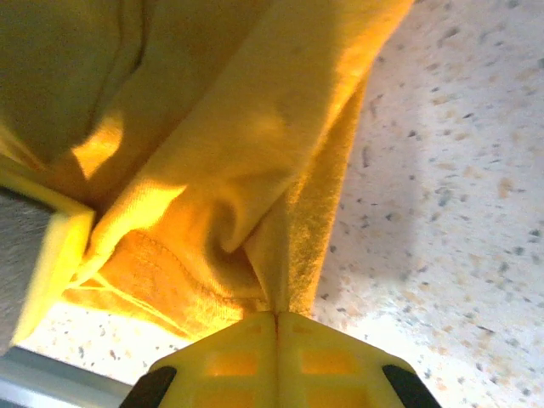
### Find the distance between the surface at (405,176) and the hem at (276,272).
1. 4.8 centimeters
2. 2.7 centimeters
1. 4.8 centimeters

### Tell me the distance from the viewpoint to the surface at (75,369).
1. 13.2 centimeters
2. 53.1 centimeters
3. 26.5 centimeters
1. 13.2 centimeters

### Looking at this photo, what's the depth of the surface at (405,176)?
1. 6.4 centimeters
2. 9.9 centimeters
2. 9.9 centimeters

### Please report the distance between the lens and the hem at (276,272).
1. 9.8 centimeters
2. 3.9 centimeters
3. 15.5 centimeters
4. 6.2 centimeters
1. 9.8 centimeters

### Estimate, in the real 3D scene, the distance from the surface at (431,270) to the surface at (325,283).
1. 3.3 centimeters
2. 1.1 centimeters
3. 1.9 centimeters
1. 3.3 centimeters

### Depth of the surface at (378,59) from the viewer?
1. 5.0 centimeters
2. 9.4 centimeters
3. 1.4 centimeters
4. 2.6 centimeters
2. 9.4 centimeters

